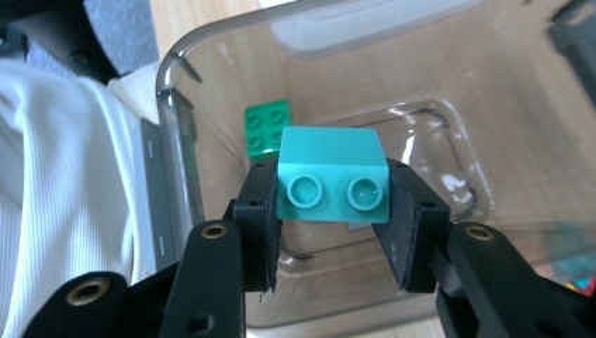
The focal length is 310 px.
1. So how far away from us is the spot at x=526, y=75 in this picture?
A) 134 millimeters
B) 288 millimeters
B) 288 millimeters
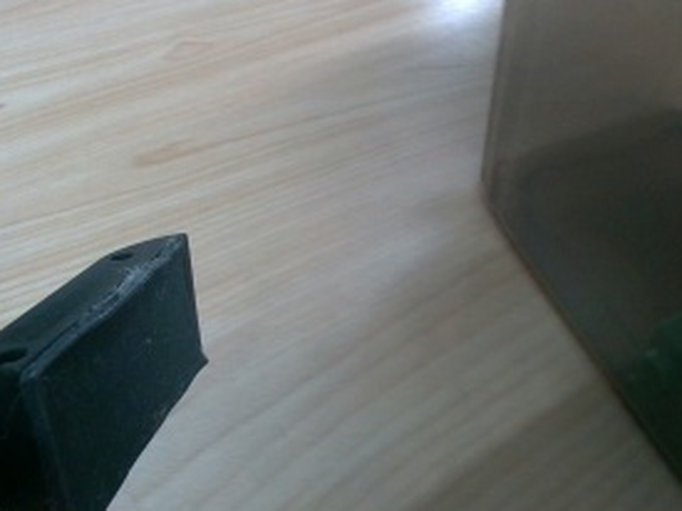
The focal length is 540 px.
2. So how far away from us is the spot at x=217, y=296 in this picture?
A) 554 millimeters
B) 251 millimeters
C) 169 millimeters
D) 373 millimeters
C) 169 millimeters
